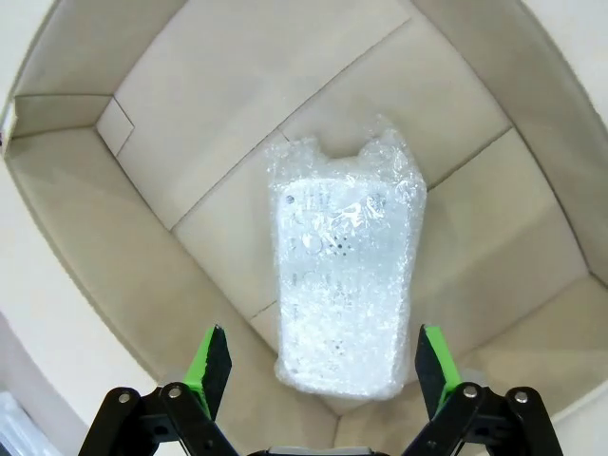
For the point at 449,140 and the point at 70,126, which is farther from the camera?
the point at 70,126
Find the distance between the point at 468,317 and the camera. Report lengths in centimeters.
22.9 cm
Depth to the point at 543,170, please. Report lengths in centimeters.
18.1 cm
